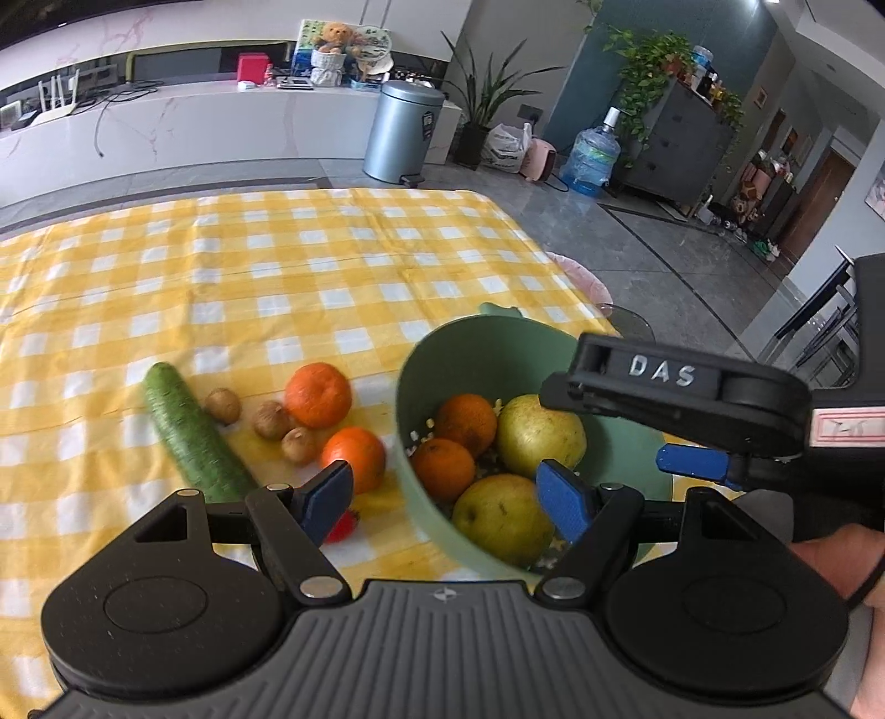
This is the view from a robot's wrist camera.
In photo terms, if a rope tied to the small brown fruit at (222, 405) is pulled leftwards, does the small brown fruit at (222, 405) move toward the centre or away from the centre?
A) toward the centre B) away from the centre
B)

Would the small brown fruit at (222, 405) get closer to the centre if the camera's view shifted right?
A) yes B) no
B)

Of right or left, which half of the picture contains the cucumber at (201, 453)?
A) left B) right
A)

